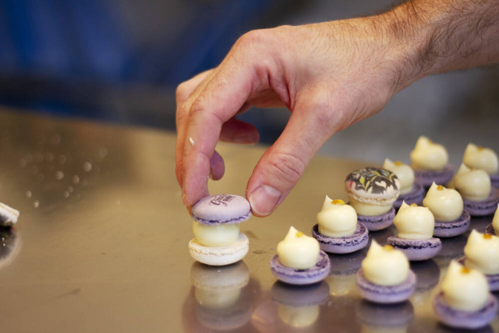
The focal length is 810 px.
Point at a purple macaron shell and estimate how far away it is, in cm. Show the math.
Location: (301, 273)
Endpoints: (272, 272), (329, 269)
Size in pixels = sqrt((329 - 272)^2 + (272 - 269)^2) = 57 px
Actual size ≈ 3.1 cm
Depth = focal length * actual size / size in pixels = 810 * 3.1 / 57 = 44.1 cm
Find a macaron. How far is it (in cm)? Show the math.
Location: (216, 218)
Endpoints: (215, 265), (225, 194)
Size in pixels = sqrt((225 - 215)^2 + (265 - 194)^2) = 72 px
Actual size ≈ 4.2 cm
Depth = focal length * actual size / size in pixels = 810 * 4.2 / 72 = 47.2 cm
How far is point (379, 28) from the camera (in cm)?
53.0
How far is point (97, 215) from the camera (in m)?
0.551
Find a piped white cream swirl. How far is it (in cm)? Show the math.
Location: (464, 288)
Endpoints: (447, 269), (482, 306)
Size in pixels = sqrt((482 - 447)^2 + (306 - 269)^2) = 51 px
Actual size ≈ 2.5 cm
Depth = focal length * actual size / size in pixels = 810 * 2.5 / 51 = 39.7 cm
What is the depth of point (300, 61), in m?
0.504
